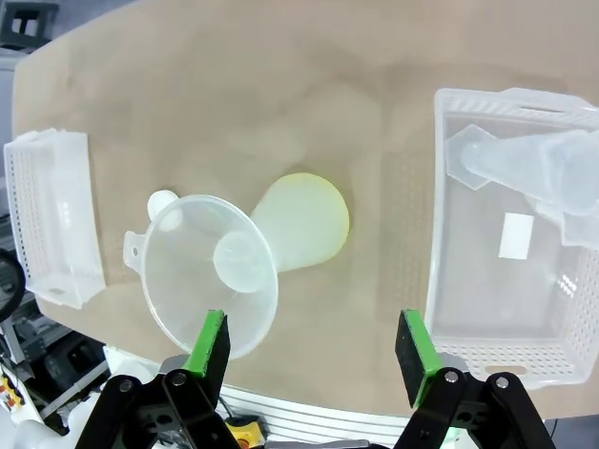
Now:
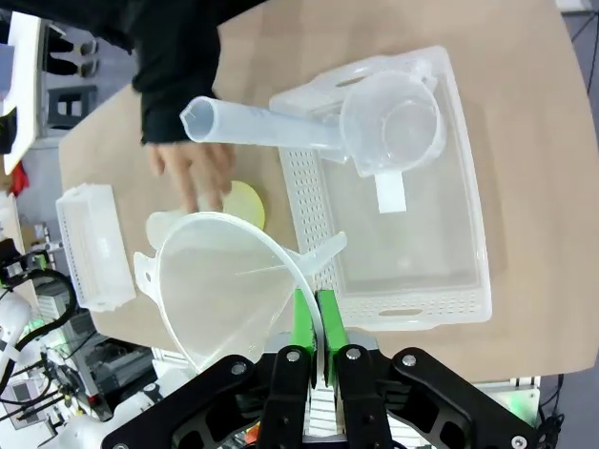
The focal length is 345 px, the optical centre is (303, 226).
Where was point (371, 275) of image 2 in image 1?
[466, 319]
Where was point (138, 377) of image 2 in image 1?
[61, 337]
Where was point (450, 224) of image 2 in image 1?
[559, 280]
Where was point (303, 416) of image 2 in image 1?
on the gripper
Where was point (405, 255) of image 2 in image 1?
[509, 303]
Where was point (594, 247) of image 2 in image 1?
out of view
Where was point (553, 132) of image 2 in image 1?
out of view
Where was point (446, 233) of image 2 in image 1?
[554, 287]
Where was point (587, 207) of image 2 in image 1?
out of view
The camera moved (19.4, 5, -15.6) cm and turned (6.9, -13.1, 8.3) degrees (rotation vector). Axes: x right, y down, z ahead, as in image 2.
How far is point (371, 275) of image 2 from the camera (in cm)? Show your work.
In image 1: (466, 319)
Lens distortion: too large to triangulate
Depth by eye: about 45.5 cm
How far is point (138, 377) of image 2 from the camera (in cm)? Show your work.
In image 1: (61, 337)
Lens distortion: too large to triangulate
Depth by eye: about 204.6 cm
